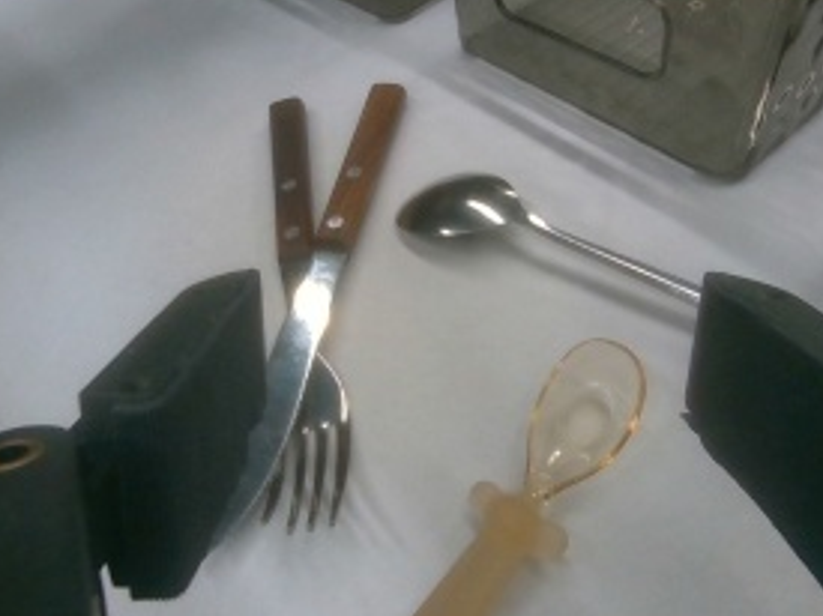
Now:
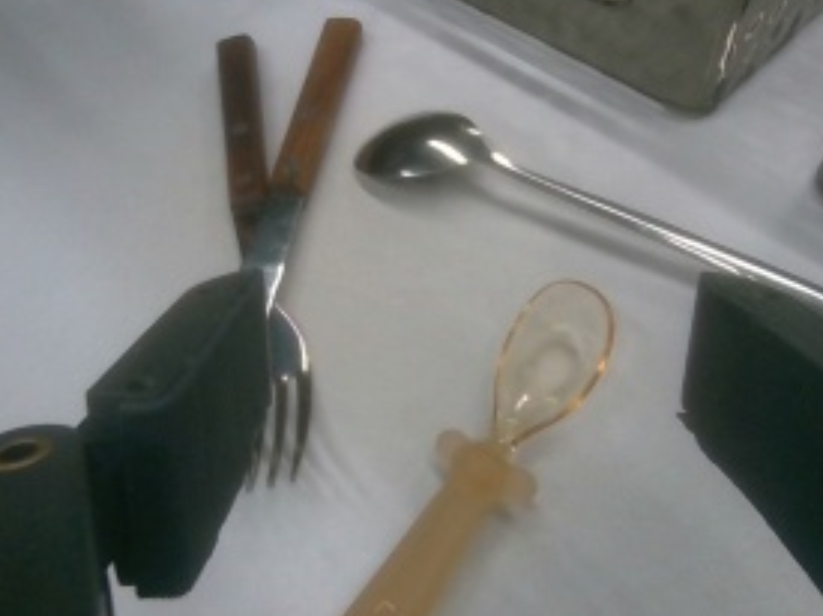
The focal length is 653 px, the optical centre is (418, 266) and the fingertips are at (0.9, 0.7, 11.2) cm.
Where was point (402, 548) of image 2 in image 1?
[435, 597]
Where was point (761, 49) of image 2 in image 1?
[791, 118]
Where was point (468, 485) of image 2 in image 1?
[500, 537]
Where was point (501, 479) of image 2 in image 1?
[533, 533]
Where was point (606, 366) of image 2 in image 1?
[636, 424]
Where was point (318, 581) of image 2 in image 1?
out of view
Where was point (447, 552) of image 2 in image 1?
[479, 603]
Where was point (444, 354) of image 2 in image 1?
[479, 407]
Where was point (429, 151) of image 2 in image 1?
[468, 210]
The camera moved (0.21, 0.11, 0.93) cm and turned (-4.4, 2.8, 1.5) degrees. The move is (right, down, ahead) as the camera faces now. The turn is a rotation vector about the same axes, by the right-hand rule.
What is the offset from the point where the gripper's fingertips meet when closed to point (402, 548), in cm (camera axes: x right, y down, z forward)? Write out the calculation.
In image 1: (435, 597)
Lens distortion: small
Without the rotation = (435, 597) rotated by (4.4, -2.8, -1.5) degrees = (411, 536)
Shift in y = 536 - 548 = -12 px
Pixels from centre = 536 - 266 = 270 px
Depth = (focal length * move down - pixels from centre * move ahead) / shift = (653 * 0.11 - 270 * 0.93) / (-12) = (71.83 - 251.1) / (-12) = -179.27 / (-12) = 14.9 cm
Right of the camera = (x - centre x) * depth / focal length = (402 - 418) * 14.9 / 653 = -0.4 cm
Down from the camera = (y - centre y) * depth / focal length = (548 - 266) * 14.9 / 653 = 6.4 cm
Offset = (right, down, depth) - fingertips = (-0.4, 6.4, 14.9) - (0.9, 0.7, 11.2) = (-1.3, 5.7, 3.7) cm
Would closing now pinch that exact spot? no
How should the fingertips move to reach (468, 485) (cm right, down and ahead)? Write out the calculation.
In image 1: (500, 537)
Lens distortion: small
Without the rotation = (500, 537) rotated by (4.4, -2.8, -1.5) degrees = (472, 477)
Shift in y = 477 - 485 = -8 px, too small to triangulate
Depth ≈ 15.7 cm
Right of the camera = (x - centre x) * depth / focal length = (468 - 418) * 15.7 / 653 = 1.2 cm
Down from the camera = (y - centre y) * depth / focal length = (485 - 266) * 15.7 / 653 = 5.3 cm
Offset = (right, down, depth) - fingertips = (1.2, 5.3, 15.7) - (0.9, 0.7, 11.2) = (0.3, 4.6, 4.5) cm
Would closing now pinch that exact spot? no
